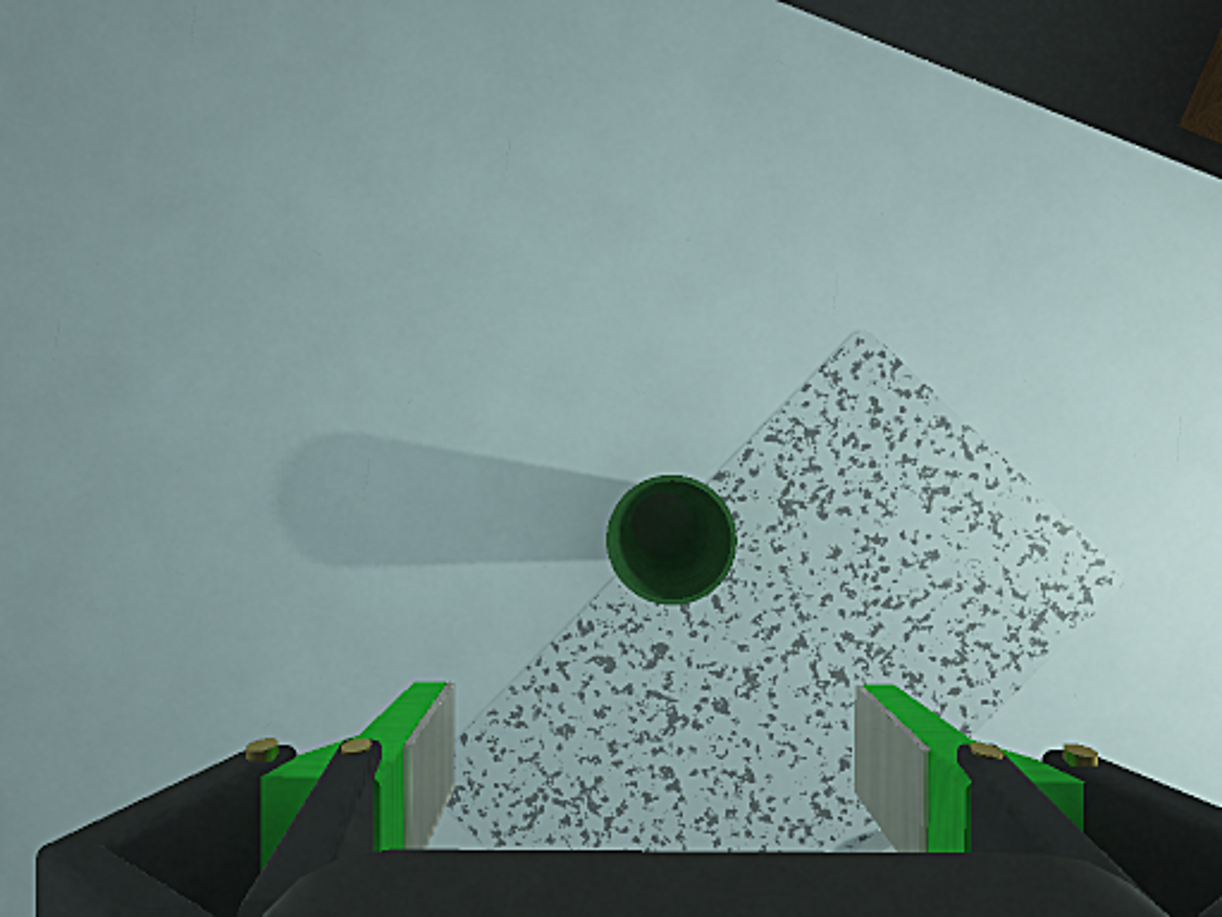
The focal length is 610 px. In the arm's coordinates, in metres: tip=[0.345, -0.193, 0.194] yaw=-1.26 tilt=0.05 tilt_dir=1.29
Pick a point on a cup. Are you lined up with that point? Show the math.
Cup: at (671, 540)
Going straight down, the gripper lands at: (641, 562)
Offset right in the picture: about 0.021 m
Offset up in the picture: about 0.009 m
Picture right, in the arm's axes = (cos(yaw), sin(yaw)) = (cos(-1.26), sin(-1.26)) = (0.306, -0.952)
Picture up, in the arm's axes = (-sin(yaw), cos(yaw)) = (0.952, 0.306)
Move = offset right * picture right + offset up * picture up = 0.021 * (0.306, -0.952) + 0.009 * (0.952, 0.306) = (0.015, -0.017) m
Goal = tip + move = (0.345, -0.193) + (0.015, -0.017) = (0.360, -0.210) m
Distance to move = sqrt(0.015^2 + (-0.017)^2) = 0.023 m
Lined up (within 0.02 m)? 0.023 >= 0.02, so no
